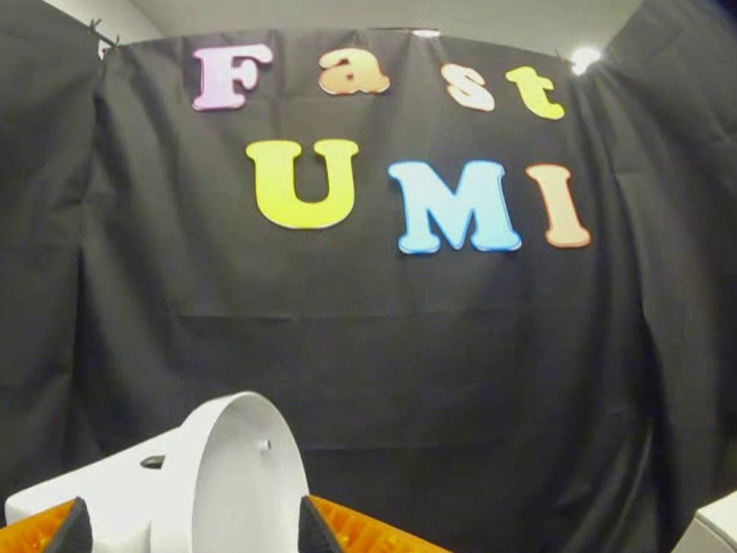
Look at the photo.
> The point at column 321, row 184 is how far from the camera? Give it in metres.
1.212 metres
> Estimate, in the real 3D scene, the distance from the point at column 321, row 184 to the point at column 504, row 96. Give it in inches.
32.9 inches
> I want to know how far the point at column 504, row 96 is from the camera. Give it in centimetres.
142.8 centimetres
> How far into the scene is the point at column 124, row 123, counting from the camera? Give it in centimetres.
113.0 centimetres
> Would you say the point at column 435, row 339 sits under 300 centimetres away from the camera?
yes
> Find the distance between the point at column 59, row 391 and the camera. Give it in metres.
0.809 metres
